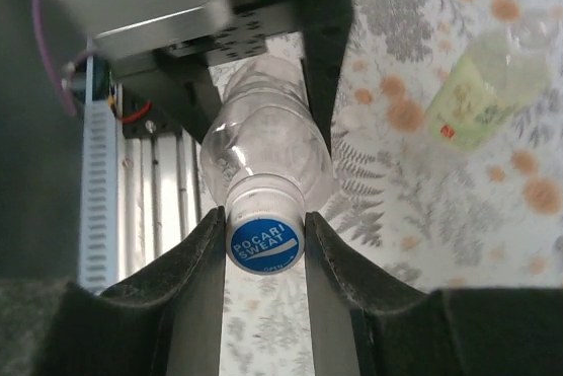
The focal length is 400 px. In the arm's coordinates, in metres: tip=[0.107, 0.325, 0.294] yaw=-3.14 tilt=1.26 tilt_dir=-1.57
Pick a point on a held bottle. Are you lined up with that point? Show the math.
Held bottle: at (265, 144)
Going straight down, the gripper lands at: (271, 292)
Offset right in the image ≈ -0.001 m
Offset up in the image ≈ 0.034 m
Image right, in the arm's axes = (cos(yaw), sin(yaw)) = (cos(-3.14), sin(-3.14)) = (-1.000, -0.002)
Image up, in the arm's axes = (-sin(yaw), cos(yaw)) = (0.002, -1.000)
Move = offset right × image right + offset up × image up = -0.001 × (-1.000, -0.002) + 0.034 × (0.002, -1.000) = (0.001, -0.034) m
Target = tip + move = (0.107, 0.325) + (0.001, -0.034) = (0.108, 0.291) m
Length of the move = √(0.001² + (-0.034)²) = 0.034 m
Lined up (within 0.02 m)? 0.034 ≥ 0.02, so no
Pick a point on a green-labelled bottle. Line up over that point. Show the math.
Green-labelled bottle: at (483, 88)
Going straight down, the gripper lands at: (271, 292)
Offset right in the image ≈ 0.161 m
Offset up in the image ≈ 0.133 m
Image right, in the arm's axes = (cos(yaw), sin(yaw)) = (cos(-3.14), sin(-3.14)) = (-1.000, -0.002)
Image up, in the arm's axes = (-sin(yaw), cos(yaw)) = (0.002, -1.000)
Move = offset right × image right + offset up × image up = 0.161 × (-1.000, -0.002) + 0.133 × (0.002, -1.000) = (-0.161, -0.133) m
Target = tip + move = (0.107, 0.325) + (-0.161, -0.133) = (-0.054, 0.192) m
Length of the move = √((-0.161)² + (-0.133)²) = 0.209 m
Lined up already (within 0.02 m)? 0.209 ≥ 0.02, so no
